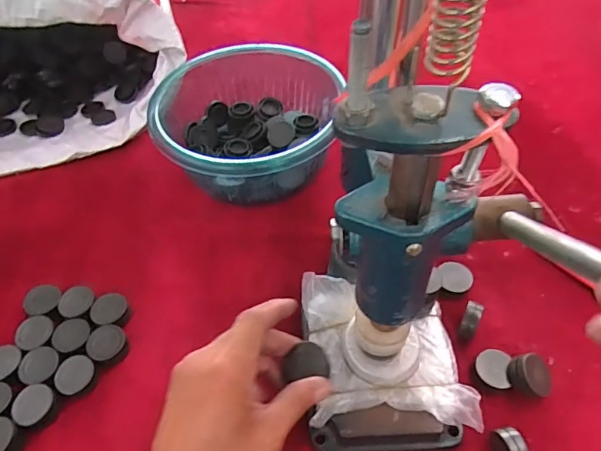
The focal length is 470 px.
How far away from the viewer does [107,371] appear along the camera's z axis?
40.0 cm

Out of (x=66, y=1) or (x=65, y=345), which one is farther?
(x=66, y=1)

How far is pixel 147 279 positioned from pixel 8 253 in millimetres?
156

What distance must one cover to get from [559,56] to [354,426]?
62.9 centimetres

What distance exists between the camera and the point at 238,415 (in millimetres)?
278

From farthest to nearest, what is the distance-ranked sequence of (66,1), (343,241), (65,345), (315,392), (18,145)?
1. (18,145)
2. (66,1)
3. (65,345)
4. (315,392)
5. (343,241)

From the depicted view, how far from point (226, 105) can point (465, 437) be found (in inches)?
17.69

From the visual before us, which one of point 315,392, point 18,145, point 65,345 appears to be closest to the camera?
point 315,392

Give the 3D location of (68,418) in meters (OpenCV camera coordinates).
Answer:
(-0.188, 0.156, 0.376)

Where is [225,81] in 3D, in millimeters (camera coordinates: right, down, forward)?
(-95, -181, 592)

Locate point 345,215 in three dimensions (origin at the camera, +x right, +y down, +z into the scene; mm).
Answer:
(23, -5, 241)

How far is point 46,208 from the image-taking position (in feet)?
1.759

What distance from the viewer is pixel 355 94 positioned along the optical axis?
188 millimetres

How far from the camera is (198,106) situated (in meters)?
0.580

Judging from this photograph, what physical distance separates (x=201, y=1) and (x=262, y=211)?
1.750 ft

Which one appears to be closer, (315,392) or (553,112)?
(315,392)

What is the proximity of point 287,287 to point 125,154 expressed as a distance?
0.292m

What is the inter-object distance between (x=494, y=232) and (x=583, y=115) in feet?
1.452

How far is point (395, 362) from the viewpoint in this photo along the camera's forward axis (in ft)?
1.157

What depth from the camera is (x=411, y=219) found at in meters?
0.235

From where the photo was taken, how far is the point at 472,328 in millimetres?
396

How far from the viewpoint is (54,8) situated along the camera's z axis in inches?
20.39

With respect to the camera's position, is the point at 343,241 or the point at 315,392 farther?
the point at 315,392
